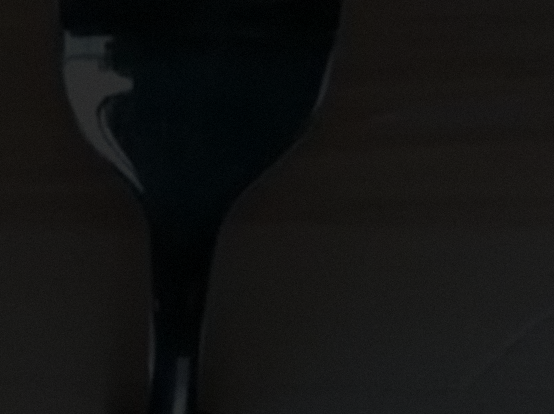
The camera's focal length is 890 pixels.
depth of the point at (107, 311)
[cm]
8.6 centimeters
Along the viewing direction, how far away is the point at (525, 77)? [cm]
7.7 centimeters
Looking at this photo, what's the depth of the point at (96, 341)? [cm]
8.8 centimeters
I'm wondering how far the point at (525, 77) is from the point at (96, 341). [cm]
4.5 centimeters
